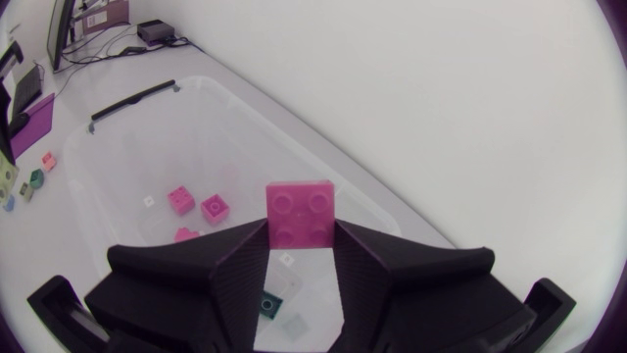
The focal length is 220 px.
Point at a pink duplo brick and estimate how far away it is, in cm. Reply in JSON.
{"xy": [300, 212], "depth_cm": 9.4}
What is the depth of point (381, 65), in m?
0.359
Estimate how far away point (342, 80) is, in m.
0.423
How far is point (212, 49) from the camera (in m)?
0.622
